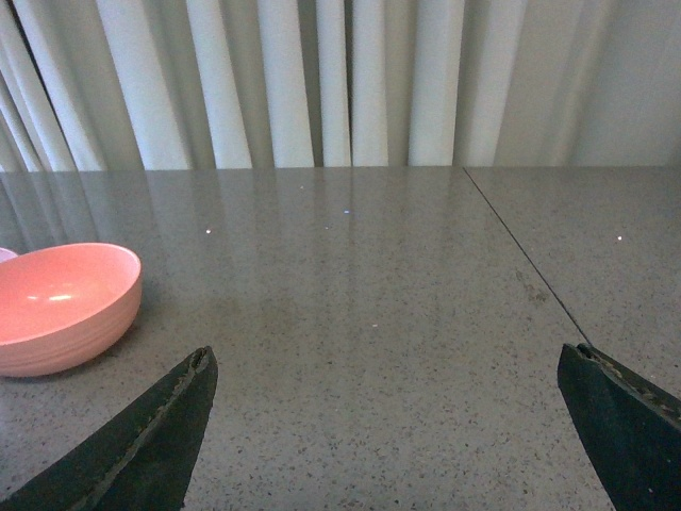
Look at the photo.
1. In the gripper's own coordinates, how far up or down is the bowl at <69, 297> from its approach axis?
15.0 centimetres down
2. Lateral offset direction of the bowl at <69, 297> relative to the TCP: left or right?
left
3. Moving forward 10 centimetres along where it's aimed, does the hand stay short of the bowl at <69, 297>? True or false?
true
